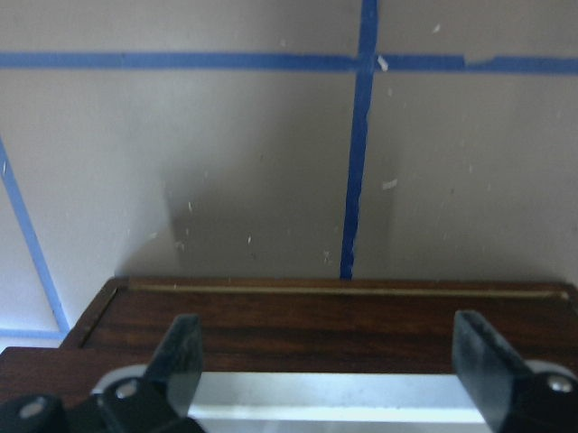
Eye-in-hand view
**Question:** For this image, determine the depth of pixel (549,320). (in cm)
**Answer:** ~27.9 centimetres

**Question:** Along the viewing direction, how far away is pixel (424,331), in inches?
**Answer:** ~10.8 inches

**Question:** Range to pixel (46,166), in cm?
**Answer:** ~28.7 centimetres

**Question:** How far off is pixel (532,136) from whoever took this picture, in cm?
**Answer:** ~25.6 centimetres

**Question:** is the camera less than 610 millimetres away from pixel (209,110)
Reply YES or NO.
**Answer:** YES

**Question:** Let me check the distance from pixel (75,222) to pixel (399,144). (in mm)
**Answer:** ~236 millimetres

